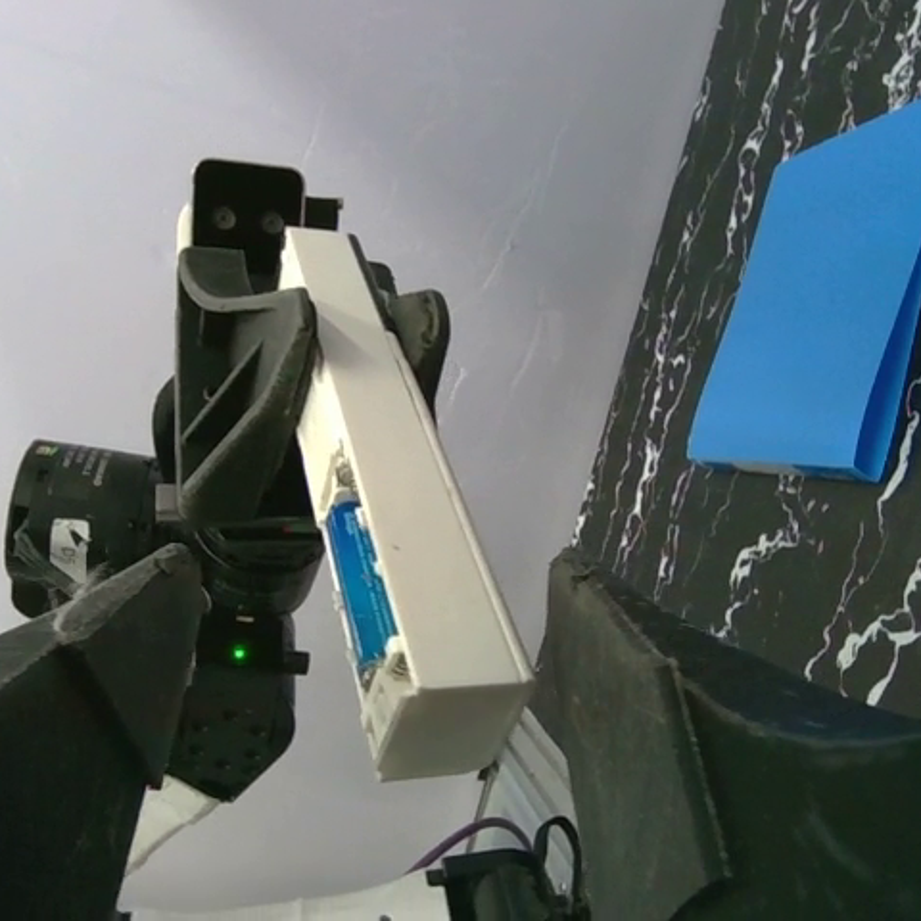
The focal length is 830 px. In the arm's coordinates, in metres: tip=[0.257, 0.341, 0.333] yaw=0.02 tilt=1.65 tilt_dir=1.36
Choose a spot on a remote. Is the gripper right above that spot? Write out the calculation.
Remote: pixel (411, 519)
Where the gripper would land: (375, 569)
Offset right in the picture ≈ 0.006 m
Offset up in the picture ≈ 0.009 m
Picture right, in the arm's axes = (cos(yaw), sin(yaw)) = (cos(0.02), sin(0.02)) = (1.000, 0.020)
Picture up, in the arm's axes = (-sin(yaw), cos(yaw)) = (-0.020, 1.000)
Move = offset right × picture right + offset up × picture up = 0.006 × (1.000, 0.020) + 0.009 × (-0.020, 1.000) = (0.006, 0.009) m
Target = tip + move = (0.257, 0.341) + (0.006, 0.009) = (0.263, 0.350) m
Length of the move = √(0.006² + 0.009²) = 0.011 m
Lined up (within 0.02 m)? 0.011 < 0.02, so yes
